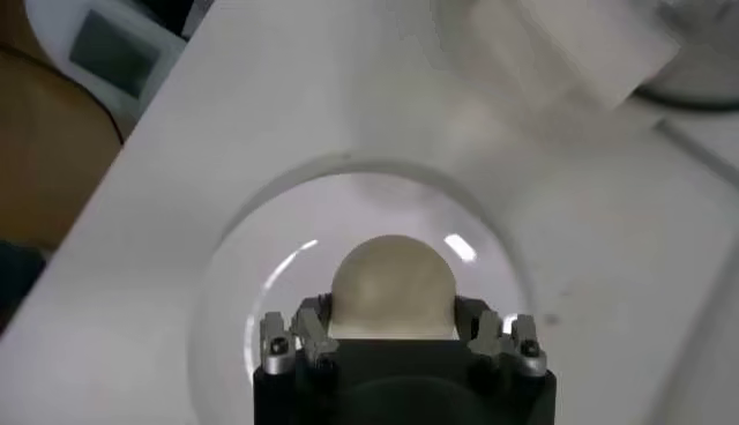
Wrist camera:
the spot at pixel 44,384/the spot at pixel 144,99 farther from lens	spot at pixel 144,99
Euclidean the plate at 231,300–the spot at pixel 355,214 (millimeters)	131
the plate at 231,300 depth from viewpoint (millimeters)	330
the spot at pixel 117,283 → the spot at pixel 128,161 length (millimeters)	107
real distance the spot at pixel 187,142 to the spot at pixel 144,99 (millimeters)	631
